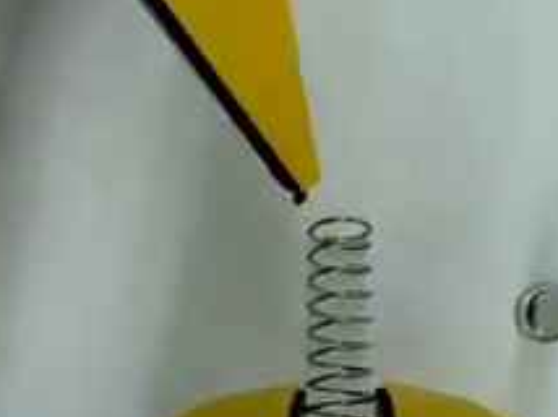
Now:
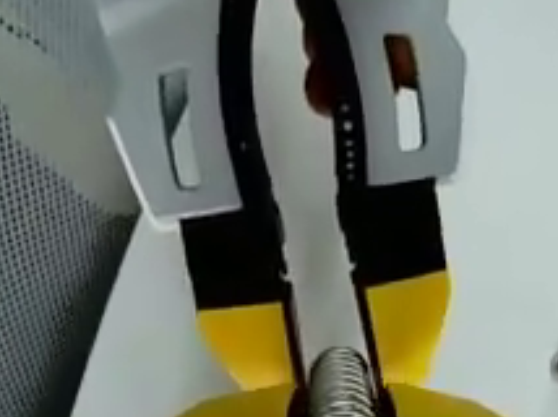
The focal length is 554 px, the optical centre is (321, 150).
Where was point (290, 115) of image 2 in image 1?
out of view
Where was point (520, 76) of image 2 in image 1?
out of view
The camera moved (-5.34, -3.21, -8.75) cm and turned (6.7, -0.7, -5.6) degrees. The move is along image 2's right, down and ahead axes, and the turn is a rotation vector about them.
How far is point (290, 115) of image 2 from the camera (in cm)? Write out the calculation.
Match in image 1: out of view, so can't triangulate
Depth ≈ 27.1 cm
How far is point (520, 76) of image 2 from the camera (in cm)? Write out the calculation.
Match in image 1: out of view, so can't triangulate
Depth ≈ 28.3 cm
